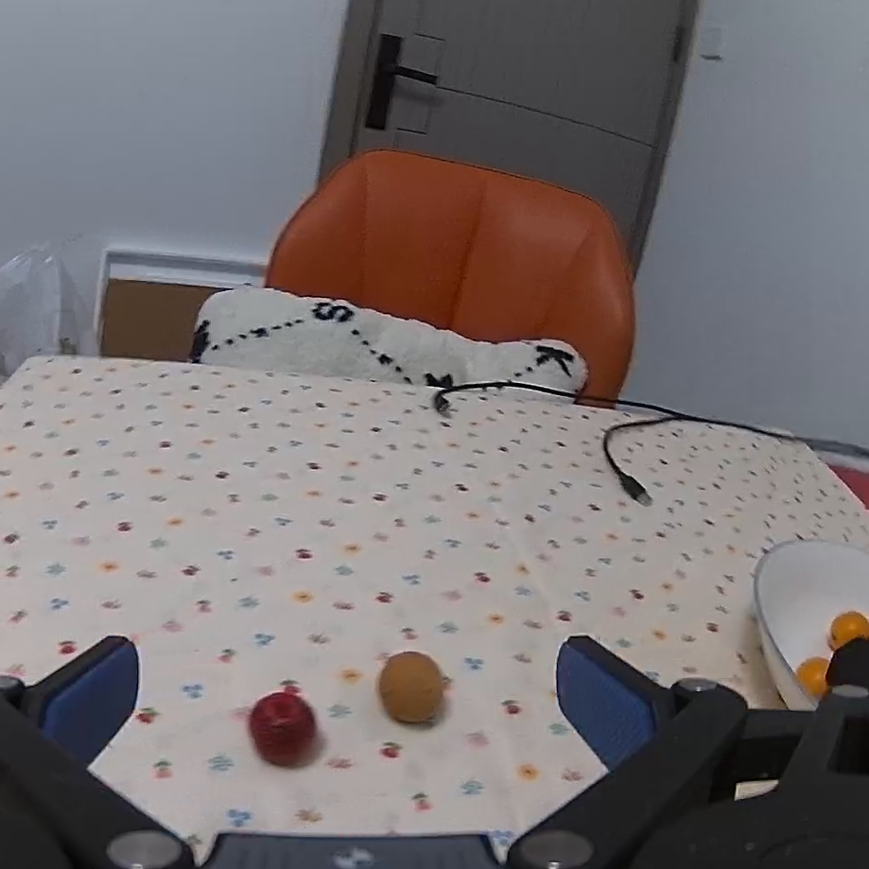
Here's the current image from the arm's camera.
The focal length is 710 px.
* **depth to the red fruit near column 282, row 722:** 223 mm
* **gripper opening for the red fruit near column 282, row 722:** 22 mm
* **Euclidean distance the red fruit near column 282, row 722 to the white plate near column 802, row 582:** 298 mm
